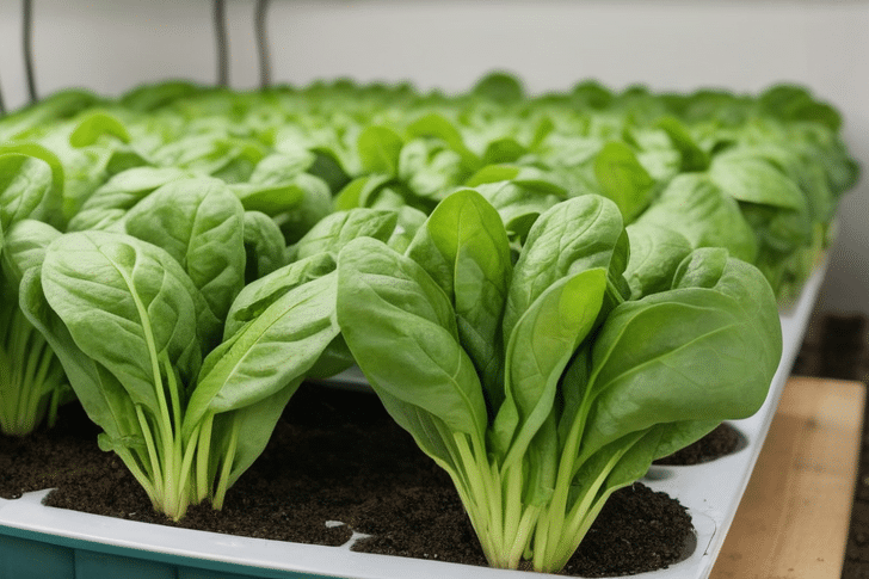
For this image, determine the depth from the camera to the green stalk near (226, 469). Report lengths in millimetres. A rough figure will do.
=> The camera is 749 mm from the green stalk near (226, 469).
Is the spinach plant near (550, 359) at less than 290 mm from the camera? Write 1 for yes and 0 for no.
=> 0
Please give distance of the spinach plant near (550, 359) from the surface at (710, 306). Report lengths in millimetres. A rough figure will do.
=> I'd say 71 mm.
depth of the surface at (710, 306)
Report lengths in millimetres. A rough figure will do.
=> Maybe 650 mm.
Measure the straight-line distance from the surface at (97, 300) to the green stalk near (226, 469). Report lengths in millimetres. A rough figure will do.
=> They're about 107 mm apart.
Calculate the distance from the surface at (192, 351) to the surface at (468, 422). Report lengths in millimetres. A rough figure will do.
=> Around 144 mm.
